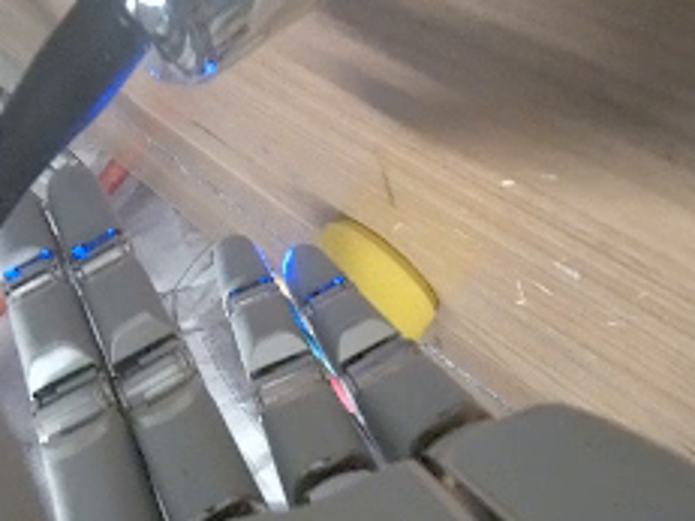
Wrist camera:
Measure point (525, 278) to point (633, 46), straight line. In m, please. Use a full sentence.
A string stretched from point (525, 278) to point (633, 46) would measure 0.120 metres.
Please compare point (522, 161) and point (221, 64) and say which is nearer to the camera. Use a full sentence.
Comparing point (522, 161) with point (221, 64), the nearer to the camera is point (221, 64).
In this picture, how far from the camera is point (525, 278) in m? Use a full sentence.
The distance from the camera to point (525, 278) comes out to 0.246 metres.
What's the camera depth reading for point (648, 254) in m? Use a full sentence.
The camera sees point (648, 254) at a depth of 0.182 metres.
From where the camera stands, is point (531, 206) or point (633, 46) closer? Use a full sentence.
Depth-wise, of point (531, 206) and point (633, 46), the nearer is point (633, 46).
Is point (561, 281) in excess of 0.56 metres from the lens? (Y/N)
N.
